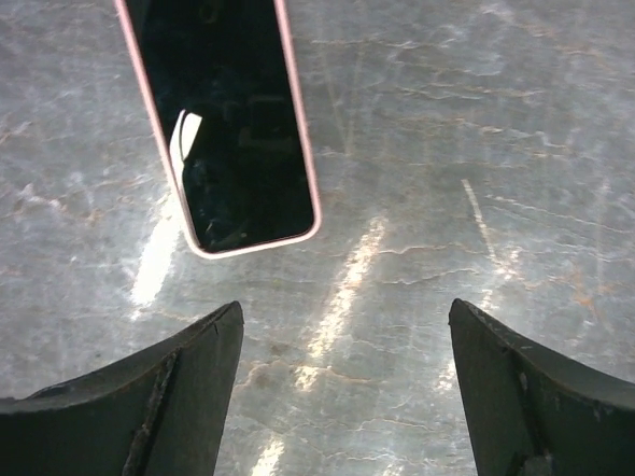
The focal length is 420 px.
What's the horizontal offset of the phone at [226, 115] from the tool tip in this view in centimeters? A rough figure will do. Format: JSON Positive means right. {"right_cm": -6}
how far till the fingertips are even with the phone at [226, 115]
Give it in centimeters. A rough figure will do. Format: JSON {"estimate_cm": 11}
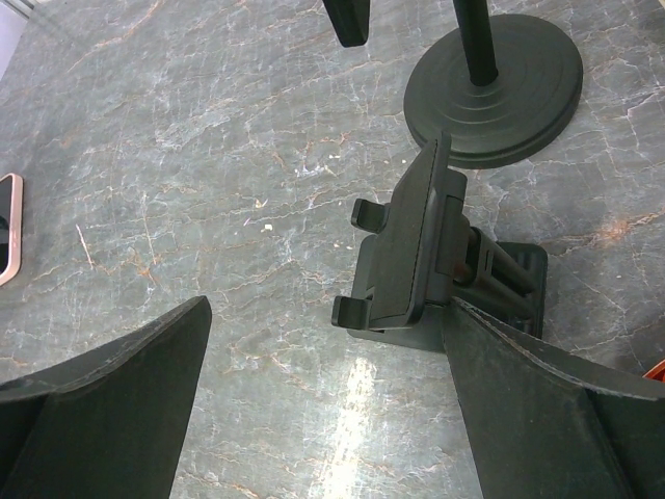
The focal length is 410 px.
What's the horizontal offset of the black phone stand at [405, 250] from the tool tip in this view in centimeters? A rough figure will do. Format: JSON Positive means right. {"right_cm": 3}
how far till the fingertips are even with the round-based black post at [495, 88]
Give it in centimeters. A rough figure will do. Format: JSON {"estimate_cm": 16}
